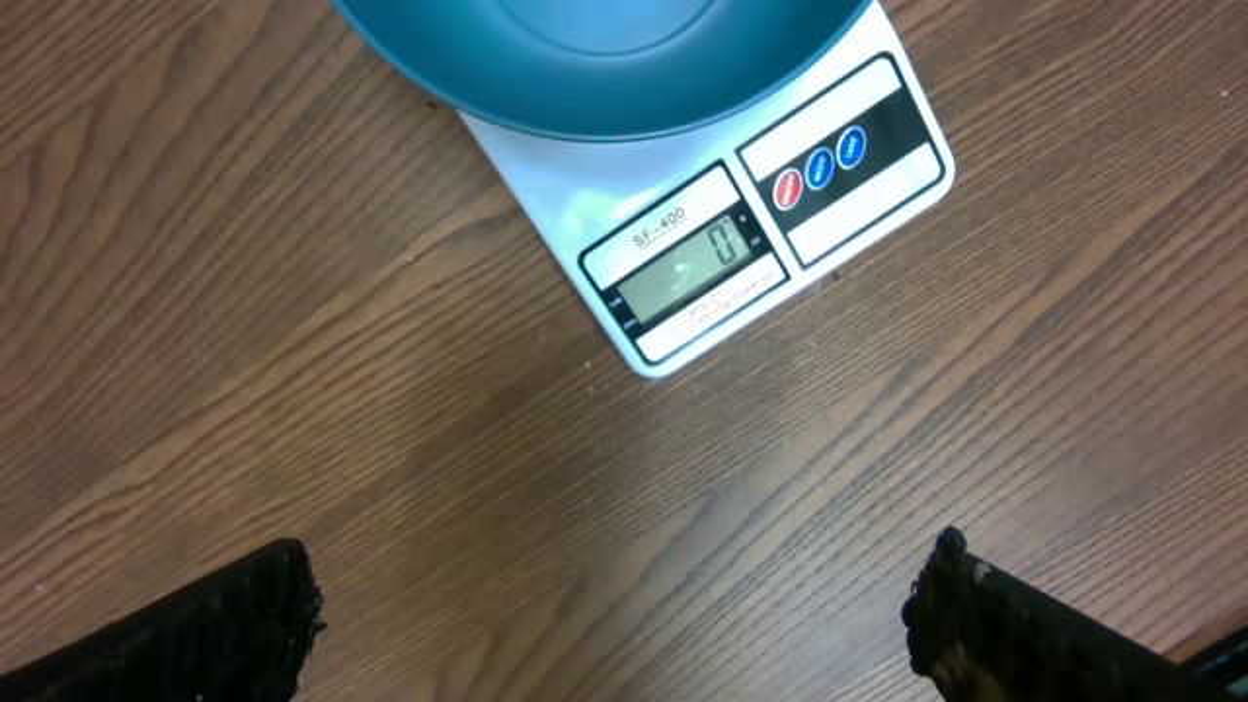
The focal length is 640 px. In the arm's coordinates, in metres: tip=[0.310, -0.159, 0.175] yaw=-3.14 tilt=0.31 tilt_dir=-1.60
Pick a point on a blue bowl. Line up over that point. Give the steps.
Blue bowl: at (570, 69)
Spot straight below the gripper: (619, 368)
Gap right in the picture ≈ -0.019 m
Gap up in the picture ≈ 0.114 m
Picture right, in the arm's axes = (cos(yaw), sin(yaw)) = (cos(-3.14), sin(-3.14)) = (-1.000, -0.002)
Picture up, in the arm's axes = (-sin(yaw), cos(yaw)) = (0.002, -1.000)
Move = gap right · picture right + gap up · picture up = -0.019 · (-1.000, -0.002) + 0.114 · (0.002, -1.000) = (0.019, -0.114) m
Target = tip + move = (0.310, -0.159) + (0.019, -0.114) = (0.329, -0.273) m
Distance to move = √(0.019² + (-0.114)²) = 0.116 m
Already lined up (within 0.02 m)? 0.116 ≥ 0.02, so no
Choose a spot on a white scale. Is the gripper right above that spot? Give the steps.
White scale: at (699, 221)
Spot straight below the gripper: (619, 368)
Gap right in the picture ≈ 0.030 m
Gap up in the picture ≈ 0.063 m
Picture right, in the arm's axes = (cos(yaw), sin(yaw)) = (cos(-3.14), sin(-3.14)) = (-1.000, -0.002)
Picture up, in the arm's axes = (-sin(yaw), cos(yaw)) = (0.002, -1.000)
Move = gap right · picture right + gap up · picture up = 0.030 · (-1.000, -0.002) + 0.063 · (0.002, -1.000) = (-0.030, -0.063) m
Target = tip + move = (0.310, -0.159) + (-0.030, -0.063) = (0.280, -0.222) m
Distance to move = √((-0.030)² + (-0.063)²) = 0.070 m
Lined up (within 0.02 m)? 0.070 ≥ 0.02, so no
